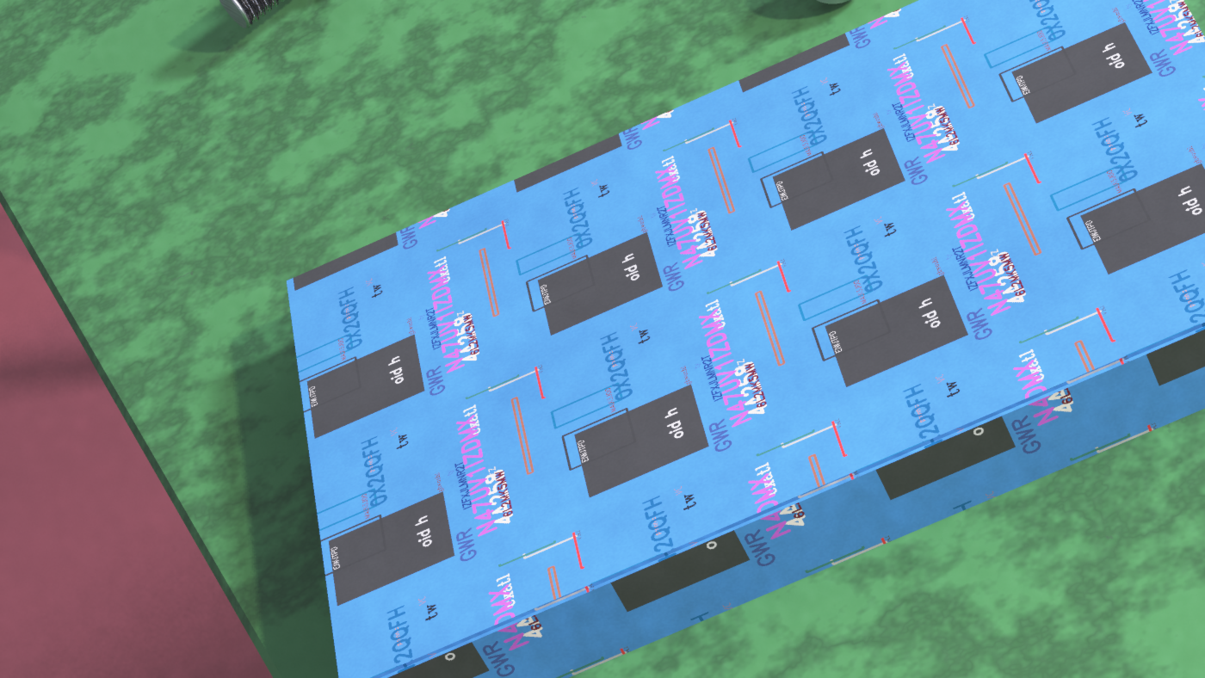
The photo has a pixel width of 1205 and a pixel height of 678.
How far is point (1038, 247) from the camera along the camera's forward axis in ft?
2.547

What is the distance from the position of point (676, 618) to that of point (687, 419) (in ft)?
0.161

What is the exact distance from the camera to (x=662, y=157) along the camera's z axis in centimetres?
86.3

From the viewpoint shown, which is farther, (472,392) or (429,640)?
(472,392)

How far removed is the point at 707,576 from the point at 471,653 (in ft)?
0.184

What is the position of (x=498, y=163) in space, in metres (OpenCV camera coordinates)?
(-0.029, -0.048, 0.932)

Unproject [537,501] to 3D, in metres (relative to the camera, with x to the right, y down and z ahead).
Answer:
(-0.015, 0.038, 0.781)

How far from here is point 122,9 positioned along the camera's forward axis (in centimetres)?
108.4

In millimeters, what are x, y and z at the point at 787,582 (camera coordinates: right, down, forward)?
(42, 55, 759)

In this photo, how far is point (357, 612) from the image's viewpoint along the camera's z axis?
0.777 m

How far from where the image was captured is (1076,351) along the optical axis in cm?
74.5

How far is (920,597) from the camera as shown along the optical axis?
74.0 cm

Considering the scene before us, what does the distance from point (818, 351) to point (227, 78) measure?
1.003ft

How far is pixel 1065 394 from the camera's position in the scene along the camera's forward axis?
2.426 feet

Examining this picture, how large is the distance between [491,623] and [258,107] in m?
0.293

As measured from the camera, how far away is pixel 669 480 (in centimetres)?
76.8

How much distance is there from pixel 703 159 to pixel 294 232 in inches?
5.76

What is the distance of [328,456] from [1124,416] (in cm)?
20.0

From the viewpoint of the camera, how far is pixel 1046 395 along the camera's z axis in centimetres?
73.9
